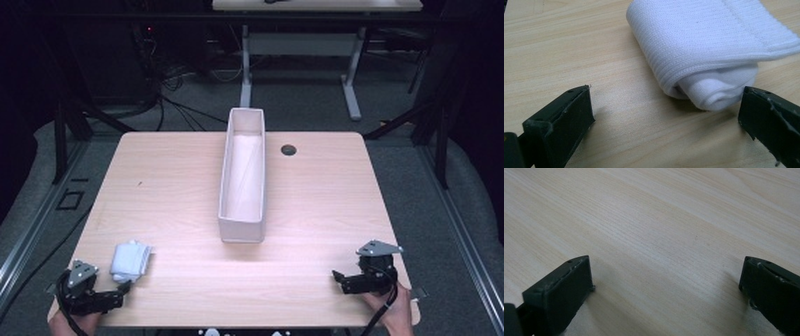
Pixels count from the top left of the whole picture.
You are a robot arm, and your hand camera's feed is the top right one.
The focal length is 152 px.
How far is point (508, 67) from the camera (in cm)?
11.8
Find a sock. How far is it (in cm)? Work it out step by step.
Pixel: (710, 48)
Opposite edges: (645, 55), (788, 55)
Size in pixels = 788 - 645 = 143 px
True size ~ 7.5 cm
Depth = focal length * true size / size in pixels = 152 * 7.5 / 143 = 8.0 cm
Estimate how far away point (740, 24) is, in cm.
8.5
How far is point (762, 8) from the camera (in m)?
0.090
